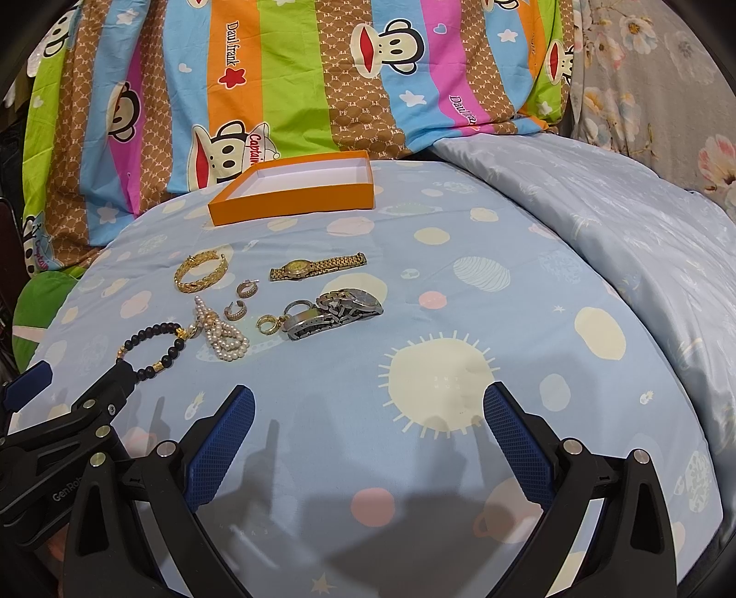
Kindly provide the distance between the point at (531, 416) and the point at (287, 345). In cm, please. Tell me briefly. My estimate is 14.2 centimeters.
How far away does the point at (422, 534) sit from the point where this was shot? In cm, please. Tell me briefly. Roughly 9.3 centimeters from the viewpoint.
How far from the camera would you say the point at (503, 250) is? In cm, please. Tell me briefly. 24.3 centimeters, roughly.
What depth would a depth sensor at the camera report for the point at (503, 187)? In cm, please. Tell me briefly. Maybe 34.3 centimeters.
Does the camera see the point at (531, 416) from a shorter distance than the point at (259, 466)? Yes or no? Yes.
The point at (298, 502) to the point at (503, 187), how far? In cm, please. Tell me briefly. 41.6 centimeters or so.
